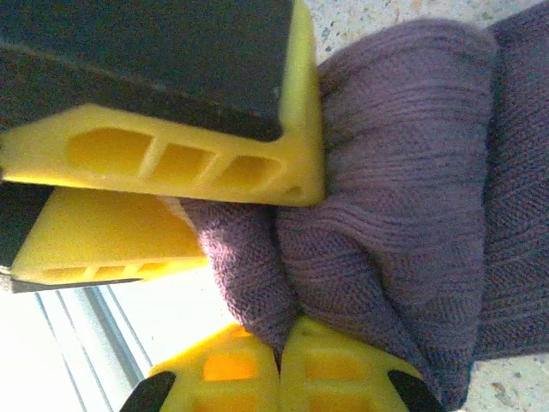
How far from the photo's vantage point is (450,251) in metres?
0.068

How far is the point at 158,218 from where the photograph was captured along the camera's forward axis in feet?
0.307

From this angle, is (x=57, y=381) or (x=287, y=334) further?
(x=57, y=381)

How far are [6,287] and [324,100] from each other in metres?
0.090

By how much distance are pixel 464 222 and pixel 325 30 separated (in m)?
0.087

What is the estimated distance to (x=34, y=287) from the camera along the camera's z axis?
0.288 feet

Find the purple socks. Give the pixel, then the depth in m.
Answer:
[403, 172], 0.065 m

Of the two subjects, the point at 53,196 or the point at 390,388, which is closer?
the point at 390,388

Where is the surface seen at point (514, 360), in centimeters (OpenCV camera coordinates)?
(6.3, 4.0, 8.8)

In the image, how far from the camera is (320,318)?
7.6 cm

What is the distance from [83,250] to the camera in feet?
0.261

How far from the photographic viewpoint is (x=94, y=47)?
32 millimetres

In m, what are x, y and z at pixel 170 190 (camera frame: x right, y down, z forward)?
(-0.018, -0.003, 0.057)

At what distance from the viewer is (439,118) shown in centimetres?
6.4

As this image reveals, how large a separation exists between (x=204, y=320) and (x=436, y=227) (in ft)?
0.395

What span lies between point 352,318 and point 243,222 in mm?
31

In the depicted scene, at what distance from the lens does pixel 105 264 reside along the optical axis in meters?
0.082

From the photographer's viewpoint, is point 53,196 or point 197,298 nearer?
point 53,196
